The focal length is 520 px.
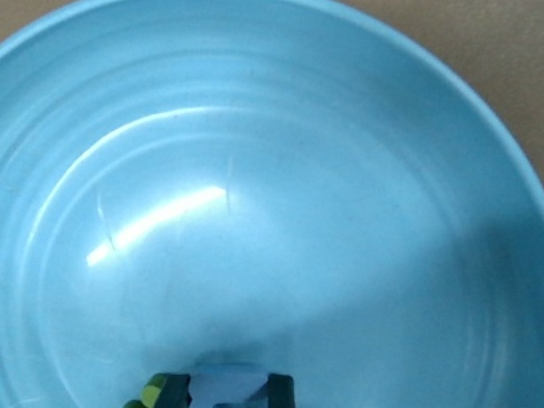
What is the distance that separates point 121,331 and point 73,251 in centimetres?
3.0

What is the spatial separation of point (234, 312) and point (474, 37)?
108 millimetres

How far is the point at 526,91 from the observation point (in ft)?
0.49

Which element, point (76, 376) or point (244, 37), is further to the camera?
point (76, 376)

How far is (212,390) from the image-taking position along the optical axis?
0.14 m

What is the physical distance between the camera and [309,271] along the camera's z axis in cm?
15.8

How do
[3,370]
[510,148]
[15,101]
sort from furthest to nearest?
[3,370] > [15,101] > [510,148]

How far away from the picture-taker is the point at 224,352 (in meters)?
0.16

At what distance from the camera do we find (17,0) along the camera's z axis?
0.16m

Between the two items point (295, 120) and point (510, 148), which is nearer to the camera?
point (510, 148)

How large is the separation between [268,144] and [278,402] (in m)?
0.07

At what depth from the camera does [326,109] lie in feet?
0.48

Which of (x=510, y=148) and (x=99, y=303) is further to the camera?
(x=99, y=303)

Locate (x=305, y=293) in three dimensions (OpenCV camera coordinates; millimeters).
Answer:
(10, 28, 159)

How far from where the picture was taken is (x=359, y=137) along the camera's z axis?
14.8cm

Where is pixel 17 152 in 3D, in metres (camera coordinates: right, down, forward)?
(-0.078, -0.016, 0.157)

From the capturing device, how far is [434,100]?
5.15 inches

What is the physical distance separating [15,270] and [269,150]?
92 millimetres

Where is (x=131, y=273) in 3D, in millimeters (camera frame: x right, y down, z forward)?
(-45, 22, 164)

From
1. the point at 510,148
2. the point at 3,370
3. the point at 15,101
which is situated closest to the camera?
the point at 510,148

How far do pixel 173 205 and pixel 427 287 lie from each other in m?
0.08

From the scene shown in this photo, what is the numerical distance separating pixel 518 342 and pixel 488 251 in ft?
0.09

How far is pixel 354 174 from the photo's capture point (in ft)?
0.50
